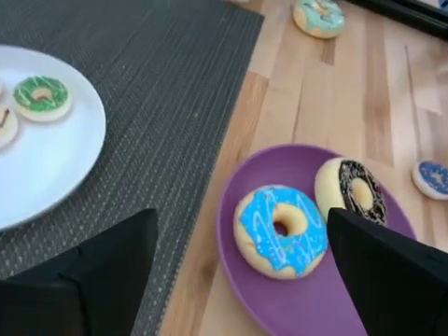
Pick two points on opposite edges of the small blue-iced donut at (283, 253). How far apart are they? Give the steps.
True size: about 7.9 cm
Edges: (280, 186), (280, 278)
Size in pixels = 278 - 186 = 92 px
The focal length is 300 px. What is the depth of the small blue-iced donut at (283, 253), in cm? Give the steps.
Distance from the camera = focal length * true size / size in pixels = 300 * 7.9 / 92 = 25.8 cm
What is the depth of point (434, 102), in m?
0.46
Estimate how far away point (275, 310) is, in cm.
24.1
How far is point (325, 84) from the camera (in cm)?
41.8
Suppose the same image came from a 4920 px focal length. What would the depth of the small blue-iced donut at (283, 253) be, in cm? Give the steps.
Distance from the camera = focal length * true size / size in pixels = 4920 * 7.9 / 92 = 422.5 cm
